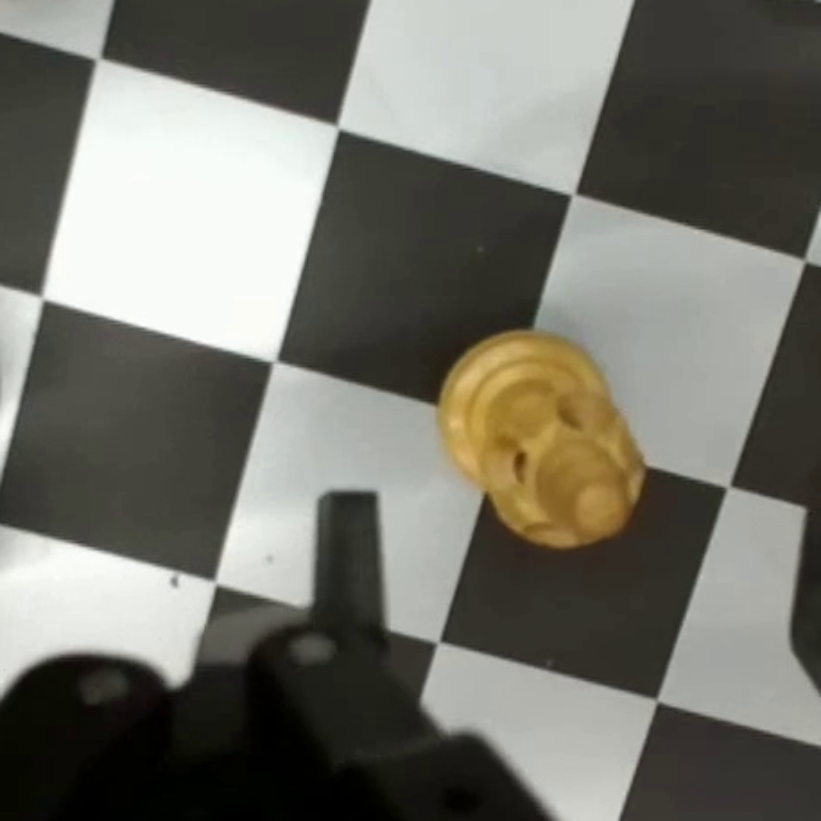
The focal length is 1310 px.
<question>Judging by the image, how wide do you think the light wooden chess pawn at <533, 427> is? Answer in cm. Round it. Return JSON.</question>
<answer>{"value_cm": 2}</answer>
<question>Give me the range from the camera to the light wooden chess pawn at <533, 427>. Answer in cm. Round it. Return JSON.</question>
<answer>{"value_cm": 18}</answer>
